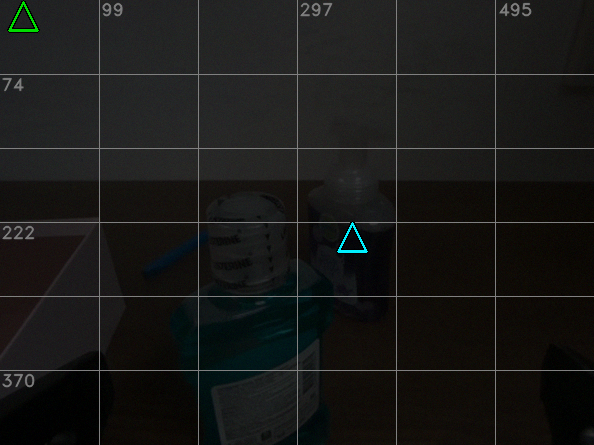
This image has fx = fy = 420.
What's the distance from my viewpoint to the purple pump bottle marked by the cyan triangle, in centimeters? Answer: Approx. 32.0 centimetres.
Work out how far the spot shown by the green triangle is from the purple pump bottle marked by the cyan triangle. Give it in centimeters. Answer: Approx. 52.4 centimetres.
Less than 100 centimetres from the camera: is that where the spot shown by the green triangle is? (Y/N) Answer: Y.
